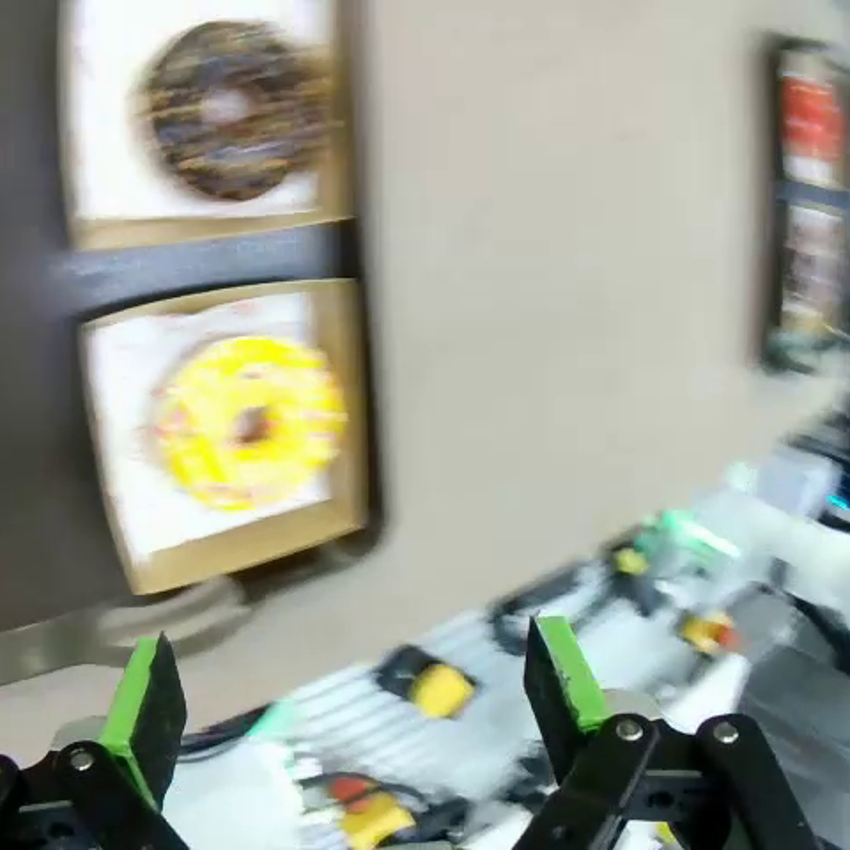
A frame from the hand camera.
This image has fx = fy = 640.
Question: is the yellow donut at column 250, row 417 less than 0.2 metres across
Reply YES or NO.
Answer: YES

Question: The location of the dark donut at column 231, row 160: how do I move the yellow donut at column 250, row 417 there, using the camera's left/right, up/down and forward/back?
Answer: Left by 0.004 metres, up by 0.118 metres, back by 0.049 metres

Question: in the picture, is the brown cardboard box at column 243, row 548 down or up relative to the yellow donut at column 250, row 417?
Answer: Down

